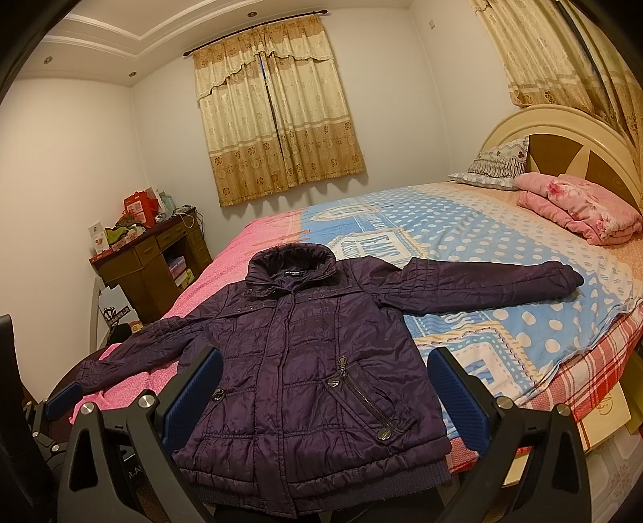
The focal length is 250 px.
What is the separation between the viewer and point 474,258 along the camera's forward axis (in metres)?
0.540

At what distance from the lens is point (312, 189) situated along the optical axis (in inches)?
86.52

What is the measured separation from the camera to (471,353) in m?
0.315

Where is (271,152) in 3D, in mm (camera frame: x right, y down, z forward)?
(-487, -1077, 1994)

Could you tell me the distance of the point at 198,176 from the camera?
6.742 ft

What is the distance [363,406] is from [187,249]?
2213 millimetres

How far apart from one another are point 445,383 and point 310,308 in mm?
424

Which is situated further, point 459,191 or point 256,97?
point 256,97

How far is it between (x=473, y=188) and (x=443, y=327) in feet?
3.651

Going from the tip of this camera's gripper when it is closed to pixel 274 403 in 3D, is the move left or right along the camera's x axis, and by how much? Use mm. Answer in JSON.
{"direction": "left", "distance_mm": 75}

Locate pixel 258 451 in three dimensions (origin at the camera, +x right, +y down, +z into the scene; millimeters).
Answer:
(-88, 232, 250)

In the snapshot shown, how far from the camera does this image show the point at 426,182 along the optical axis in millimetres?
2142

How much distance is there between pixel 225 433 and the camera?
26.6 centimetres

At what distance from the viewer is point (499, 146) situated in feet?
3.737

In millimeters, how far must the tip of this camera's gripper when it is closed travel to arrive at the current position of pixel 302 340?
306

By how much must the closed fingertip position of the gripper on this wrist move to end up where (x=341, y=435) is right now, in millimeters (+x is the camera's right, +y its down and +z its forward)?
(18, 164, 125)

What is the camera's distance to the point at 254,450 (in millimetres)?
251

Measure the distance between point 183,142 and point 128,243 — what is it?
1280 mm

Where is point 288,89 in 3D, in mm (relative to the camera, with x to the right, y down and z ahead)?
(-340, -1652, 1751)

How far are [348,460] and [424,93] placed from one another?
2.642m

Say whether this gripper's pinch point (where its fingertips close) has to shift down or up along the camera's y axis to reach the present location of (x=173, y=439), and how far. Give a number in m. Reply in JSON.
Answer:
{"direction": "down", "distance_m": 0.022}

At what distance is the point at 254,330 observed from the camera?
0.471 meters

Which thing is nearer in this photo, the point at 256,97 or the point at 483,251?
the point at 483,251

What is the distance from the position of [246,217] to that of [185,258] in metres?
0.716

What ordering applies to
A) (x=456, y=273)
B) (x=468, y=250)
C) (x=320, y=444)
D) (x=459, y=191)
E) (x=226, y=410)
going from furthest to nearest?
(x=459, y=191), (x=468, y=250), (x=456, y=273), (x=226, y=410), (x=320, y=444)

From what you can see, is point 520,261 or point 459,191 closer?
point 520,261

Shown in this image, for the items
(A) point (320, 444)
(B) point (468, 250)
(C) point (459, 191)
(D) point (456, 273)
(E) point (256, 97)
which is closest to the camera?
(A) point (320, 444)
